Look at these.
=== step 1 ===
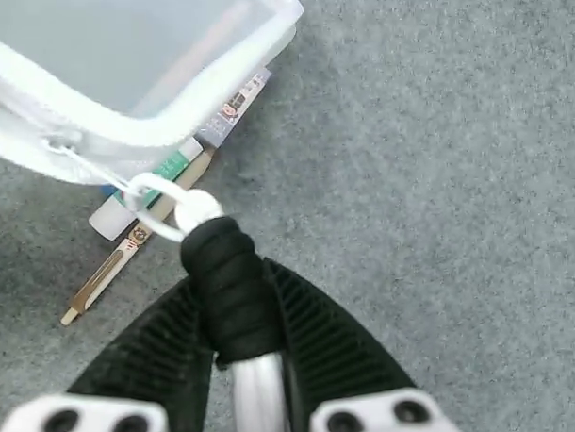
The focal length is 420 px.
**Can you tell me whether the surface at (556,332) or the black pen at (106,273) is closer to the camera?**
black pen at (106,273)

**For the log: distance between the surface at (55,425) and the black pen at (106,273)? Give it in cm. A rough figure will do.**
22

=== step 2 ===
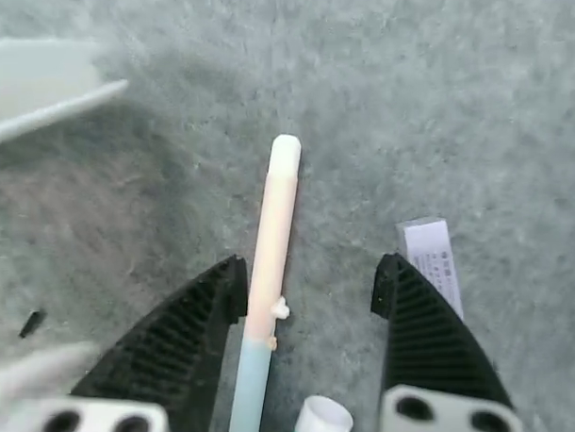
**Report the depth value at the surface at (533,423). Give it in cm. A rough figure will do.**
17

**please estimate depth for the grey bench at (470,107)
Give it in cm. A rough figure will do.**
16

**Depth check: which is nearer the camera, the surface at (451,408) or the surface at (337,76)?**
surface at (451,408)

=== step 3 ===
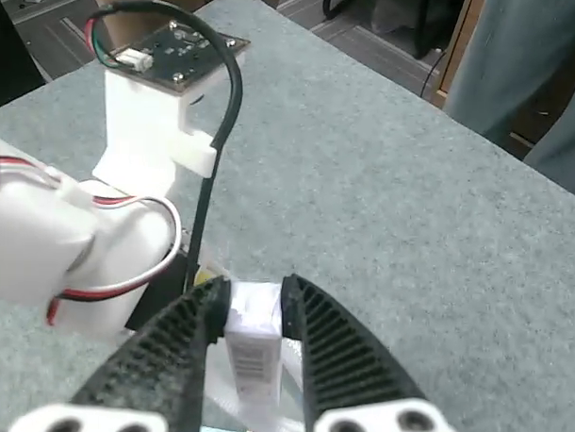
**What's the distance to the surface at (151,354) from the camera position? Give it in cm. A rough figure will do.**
9

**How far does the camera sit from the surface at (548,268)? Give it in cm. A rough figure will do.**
36

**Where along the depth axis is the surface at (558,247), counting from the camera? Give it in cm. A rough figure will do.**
37

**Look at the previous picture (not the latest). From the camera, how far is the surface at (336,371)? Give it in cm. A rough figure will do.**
17

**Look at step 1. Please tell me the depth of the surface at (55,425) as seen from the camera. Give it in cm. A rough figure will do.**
7

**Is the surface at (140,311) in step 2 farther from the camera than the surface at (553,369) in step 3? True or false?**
False

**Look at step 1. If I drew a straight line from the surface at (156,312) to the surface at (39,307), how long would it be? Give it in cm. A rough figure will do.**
21

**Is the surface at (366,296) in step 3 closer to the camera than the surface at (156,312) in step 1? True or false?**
False

